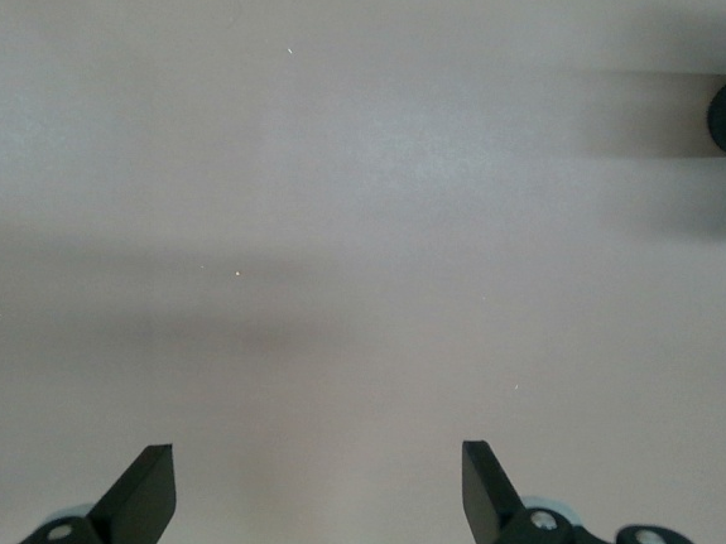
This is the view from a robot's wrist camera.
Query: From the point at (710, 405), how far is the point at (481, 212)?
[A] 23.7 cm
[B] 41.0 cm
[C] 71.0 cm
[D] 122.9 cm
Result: B
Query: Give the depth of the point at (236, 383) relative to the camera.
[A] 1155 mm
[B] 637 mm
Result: B
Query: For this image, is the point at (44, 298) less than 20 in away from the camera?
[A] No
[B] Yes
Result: A
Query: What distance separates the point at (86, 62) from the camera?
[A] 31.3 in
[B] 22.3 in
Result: B
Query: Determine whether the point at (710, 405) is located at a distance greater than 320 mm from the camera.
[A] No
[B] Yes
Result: B
